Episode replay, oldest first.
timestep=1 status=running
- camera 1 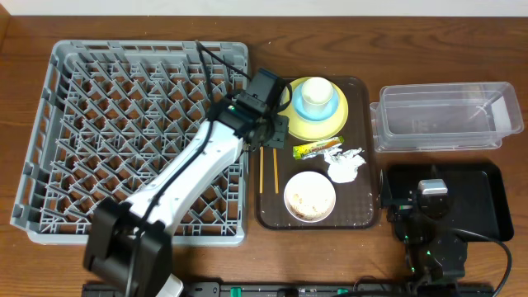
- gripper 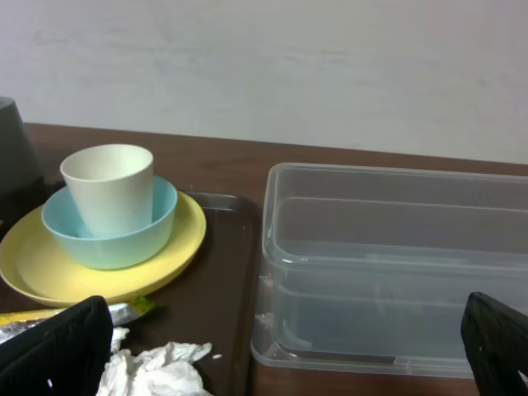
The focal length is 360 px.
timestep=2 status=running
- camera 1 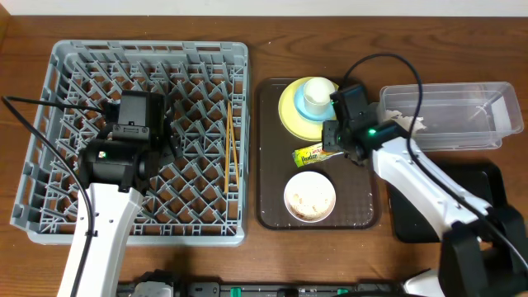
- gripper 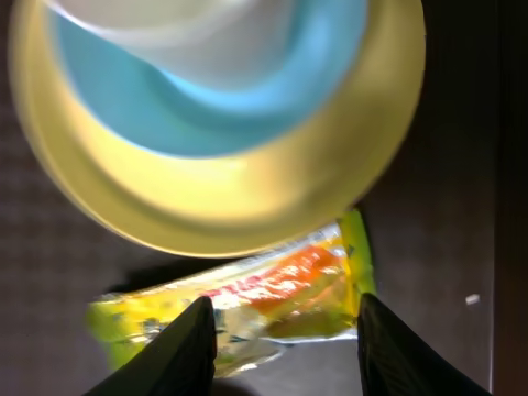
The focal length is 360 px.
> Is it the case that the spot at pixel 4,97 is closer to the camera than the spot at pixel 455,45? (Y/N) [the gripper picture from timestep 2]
N
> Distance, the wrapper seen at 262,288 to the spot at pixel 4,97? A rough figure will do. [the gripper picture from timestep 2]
approx. 170mm
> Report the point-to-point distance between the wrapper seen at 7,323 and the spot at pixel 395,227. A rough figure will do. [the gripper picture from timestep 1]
approx. 330mm
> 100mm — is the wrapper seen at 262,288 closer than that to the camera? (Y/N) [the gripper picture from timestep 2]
N
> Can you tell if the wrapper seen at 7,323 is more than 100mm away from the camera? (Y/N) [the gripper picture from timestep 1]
Y
